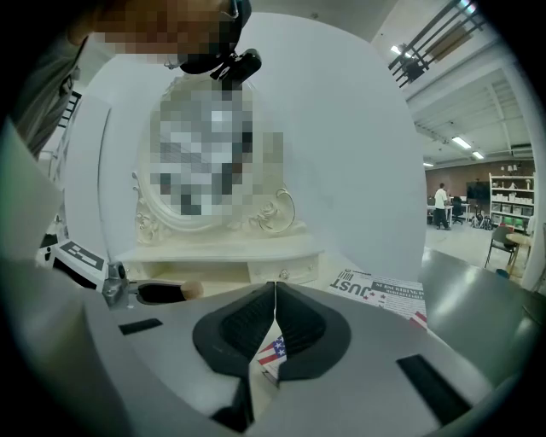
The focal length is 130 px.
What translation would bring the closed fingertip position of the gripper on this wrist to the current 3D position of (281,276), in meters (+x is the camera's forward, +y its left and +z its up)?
(0.175, -0.021, -0.083)

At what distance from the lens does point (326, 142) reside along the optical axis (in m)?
0.38

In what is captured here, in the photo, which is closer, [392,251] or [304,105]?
[304,105]

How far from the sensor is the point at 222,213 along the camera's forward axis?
387mm

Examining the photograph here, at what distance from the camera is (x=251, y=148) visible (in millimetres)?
393

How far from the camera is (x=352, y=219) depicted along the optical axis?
15.97 inches

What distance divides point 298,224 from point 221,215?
242 mm

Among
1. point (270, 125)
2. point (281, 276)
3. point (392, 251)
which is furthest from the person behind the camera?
point (392, 251)

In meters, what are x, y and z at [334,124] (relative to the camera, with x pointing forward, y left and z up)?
(0.372, -0.208, 0.331)

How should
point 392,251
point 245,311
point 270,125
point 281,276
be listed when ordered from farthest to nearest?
point 392,251, point 270,125, point 281,276, point 245,311

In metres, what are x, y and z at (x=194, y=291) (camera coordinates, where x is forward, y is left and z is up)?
(0.141, 0.109, -0.098)

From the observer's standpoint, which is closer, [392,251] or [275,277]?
[275,277]

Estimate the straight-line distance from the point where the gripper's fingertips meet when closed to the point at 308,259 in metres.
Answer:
0.20

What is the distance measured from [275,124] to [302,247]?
385 mm

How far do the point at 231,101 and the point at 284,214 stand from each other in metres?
0.48

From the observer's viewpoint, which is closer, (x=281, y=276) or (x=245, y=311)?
(x=245, y=311)

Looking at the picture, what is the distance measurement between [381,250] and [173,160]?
0.90 metres

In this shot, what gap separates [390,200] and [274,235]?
47.3 cm

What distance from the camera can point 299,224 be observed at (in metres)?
0.40

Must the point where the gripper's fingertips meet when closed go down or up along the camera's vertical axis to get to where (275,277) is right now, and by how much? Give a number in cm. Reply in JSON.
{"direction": "down", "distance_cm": 8.6}

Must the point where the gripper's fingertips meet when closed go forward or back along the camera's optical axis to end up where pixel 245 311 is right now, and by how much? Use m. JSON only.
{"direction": "back", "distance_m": 0.046}

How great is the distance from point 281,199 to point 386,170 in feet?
1.44

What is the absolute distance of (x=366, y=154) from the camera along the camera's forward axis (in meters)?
0.39

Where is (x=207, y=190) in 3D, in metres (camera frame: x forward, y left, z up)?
(0.406, 0.233, 0.093)

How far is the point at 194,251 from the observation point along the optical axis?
329 mm

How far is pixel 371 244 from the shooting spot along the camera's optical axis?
0.42 metres

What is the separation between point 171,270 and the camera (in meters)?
0.37
